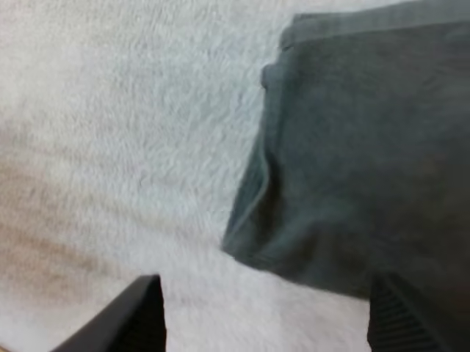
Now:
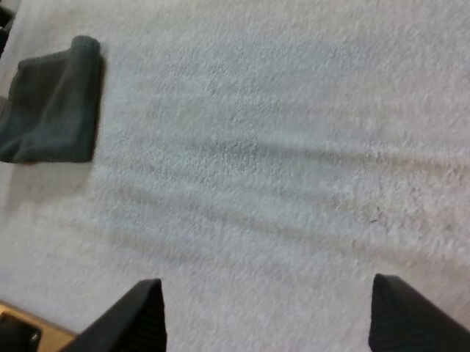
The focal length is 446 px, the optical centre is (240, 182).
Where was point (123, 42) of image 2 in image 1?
out of view
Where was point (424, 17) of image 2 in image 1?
out of view
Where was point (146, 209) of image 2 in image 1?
[127, 229]
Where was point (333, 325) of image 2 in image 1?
out of view
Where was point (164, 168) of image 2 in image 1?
[145, 172]
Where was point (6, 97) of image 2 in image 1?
out of view
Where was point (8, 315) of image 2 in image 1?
out of view
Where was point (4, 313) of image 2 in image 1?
out of view
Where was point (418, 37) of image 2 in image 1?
out of view
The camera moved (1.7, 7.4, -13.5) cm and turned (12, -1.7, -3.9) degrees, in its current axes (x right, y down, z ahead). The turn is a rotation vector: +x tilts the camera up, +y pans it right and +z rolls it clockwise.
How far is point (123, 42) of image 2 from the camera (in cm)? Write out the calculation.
In image 1: out of view, so can't triangulate
Depth by eye ≈ 56.4 cm
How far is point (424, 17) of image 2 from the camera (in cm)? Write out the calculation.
In image 1: out of view, so can't triangulate
Depth by eye ≈ 36.8 cm
